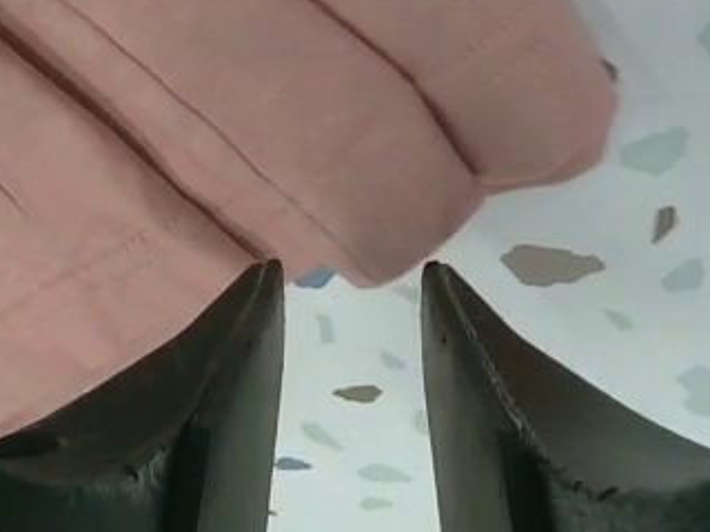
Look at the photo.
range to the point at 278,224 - 18.2 cm
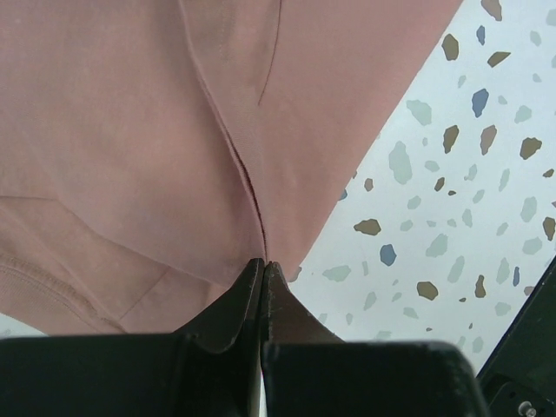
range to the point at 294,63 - 19.0 cm
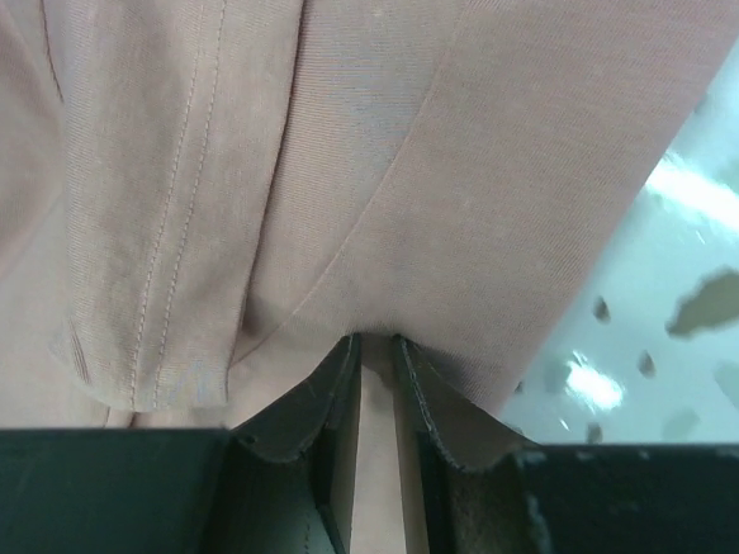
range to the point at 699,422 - 13.1 cm
